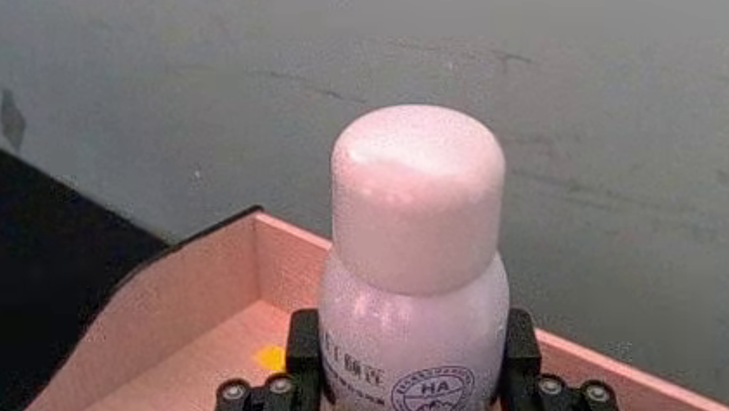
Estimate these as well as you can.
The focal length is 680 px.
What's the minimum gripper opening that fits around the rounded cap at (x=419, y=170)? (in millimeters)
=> 31
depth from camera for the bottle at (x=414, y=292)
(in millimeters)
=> 127
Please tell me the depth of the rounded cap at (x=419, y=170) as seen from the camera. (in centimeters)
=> 11.9
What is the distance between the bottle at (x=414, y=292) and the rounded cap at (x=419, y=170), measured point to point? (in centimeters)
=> 2.4
